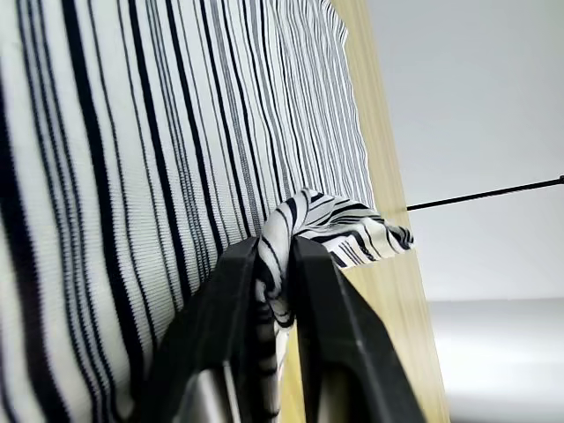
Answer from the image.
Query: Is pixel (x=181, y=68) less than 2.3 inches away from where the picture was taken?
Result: No
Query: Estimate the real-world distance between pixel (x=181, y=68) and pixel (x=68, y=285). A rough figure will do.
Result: Approximately 3 inches
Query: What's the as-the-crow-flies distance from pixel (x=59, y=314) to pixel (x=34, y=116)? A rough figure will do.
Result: Approximately 2 inches
